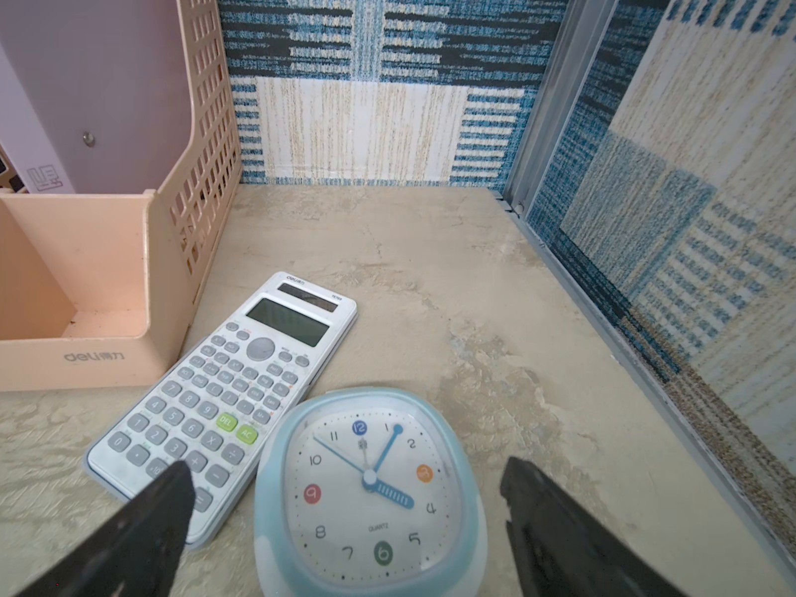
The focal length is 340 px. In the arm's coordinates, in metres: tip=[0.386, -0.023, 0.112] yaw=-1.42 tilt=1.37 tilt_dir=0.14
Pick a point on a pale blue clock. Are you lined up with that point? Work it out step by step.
Pale blue clock: at (369, 511)
Where the gripper would land, going straight down: (343, 566)
Gap right in the image ~ 0.011 m
Gap up in the image ~ 0.019 m
Image right, in the arm's axes = (cos(yaw), sin(yaw)) = (cos(-1.42), sin(-1.42)) = (0.150, -0.989)
Image up, in the arm's axes = (-sin(yaw), cos(yaw)) = (0.989, 0.150)
Move = gap right * image right + gap up * image up = 0.011 * (0.150, -0.989) + 0.019 * (0.989, 0.150) = (0.020, -0.008) m
Target = tip + move = (0.386, -0.023) + (0.020, -0.008) = (0.406, -0.031) m
Length of the move = sqrt(0.020**2 + (-0.008)**2) = 0.022 m
Lined up (within 0.02 m)? 0.022 >= 0.02, so no
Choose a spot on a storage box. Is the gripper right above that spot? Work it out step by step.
Storage box: at (41, 291)
Where the gripper would land, going straight down: (343, 566)
Gap right in the image ~ -0.203 m
Gap up in the image ~ 0.130 m
Image right, in the arm's axes = (cos(yaw), sin(yaw)) = (cos(-1.42), sin(-1.42)) = (0.150, -0.989)
Image up, in the arm's axes = (-sin(yaw), cos(yaw)) = (0.989, 0.150)
Move = gap right * image right + gap up * image up = -0.203 * (0.150, -0.989) + 0.130 * (0.989, 0.150) = (0.098, 0.220) m
Target = tip + move = (0.386, -0.023) + (0.098, 0.220) = (0.484, 0.197) m
Length of the move = sqrt(0.098**2 + 0.220**2) = 0.241 m
Lined up (within 0.02 m)? 0.241 >= 0.02, so no
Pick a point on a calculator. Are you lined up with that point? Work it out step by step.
Calculator: at (204, 419)
Where the gripper would land, going straight down: (343, 566)
Gap right in the image ~ -0.081 m
Gap up in the image ~ 0.066 m
Image right, in the arm's axes = (cos(yaw), sin(yaw)) = (cos(-1.42), sin(-1.42)) = (0.150, -0.989)
Image up, in the arm's axes = (-sin(yaw), cos(yaw)) = (0.989, 0.150)
Move = gap right * image right + gap up * image up = -0.081 * (0.150, -0.989) + 0.066 * (0.989, 0.150) = (0.053, 0.090) m
Target = tip + move = (0.386, -0.023) + (0.053, 0.090) = (0.439, 0.067) m
Length of the move = sqrt(0.053**2 + 0.090**2) = 0.104 m
Lined up (within 0.02 m)? 0.104 >= 0.02, so no
